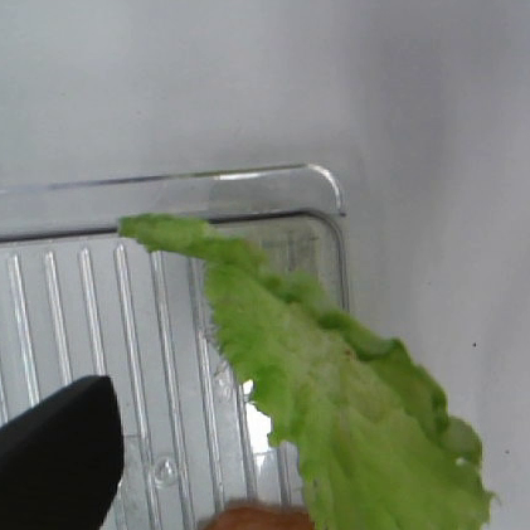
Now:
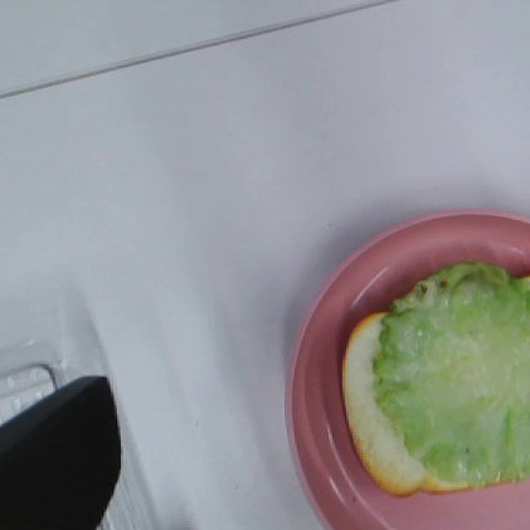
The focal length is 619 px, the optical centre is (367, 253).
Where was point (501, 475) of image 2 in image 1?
out of view
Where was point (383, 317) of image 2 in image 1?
out of view
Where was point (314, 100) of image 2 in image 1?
out of view
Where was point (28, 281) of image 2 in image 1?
[275, 50]
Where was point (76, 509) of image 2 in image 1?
on the gripper
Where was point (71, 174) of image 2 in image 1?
out of view
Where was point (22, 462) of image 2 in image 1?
on the gripper
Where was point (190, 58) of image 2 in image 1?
out of view
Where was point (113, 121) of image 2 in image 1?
out of view
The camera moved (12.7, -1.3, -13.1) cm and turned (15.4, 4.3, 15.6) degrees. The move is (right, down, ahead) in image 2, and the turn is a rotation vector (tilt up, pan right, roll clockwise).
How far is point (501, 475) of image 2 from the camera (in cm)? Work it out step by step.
Same point in image 1: out of view, so can't triangulate
Depth ≈ 31.9 cm
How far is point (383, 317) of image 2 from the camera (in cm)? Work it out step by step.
Same point in image 1: out of view, so can't triangulate
Depth ≈ 32.7 cm
